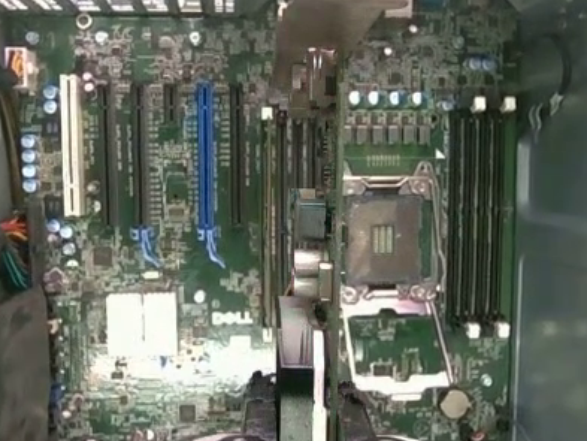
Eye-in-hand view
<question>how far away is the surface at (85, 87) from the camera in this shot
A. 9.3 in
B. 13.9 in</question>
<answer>B.</answer>
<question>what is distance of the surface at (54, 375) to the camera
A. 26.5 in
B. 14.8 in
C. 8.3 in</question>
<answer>B.</answer>
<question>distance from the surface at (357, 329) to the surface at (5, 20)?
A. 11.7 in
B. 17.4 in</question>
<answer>A.</answer>
